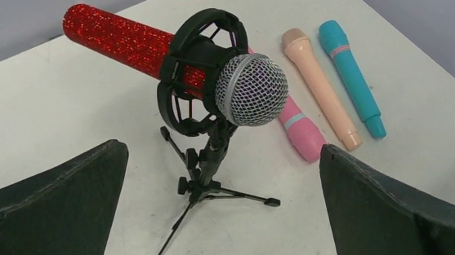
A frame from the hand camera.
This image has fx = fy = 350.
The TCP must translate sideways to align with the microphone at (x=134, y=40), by 3 inches left.
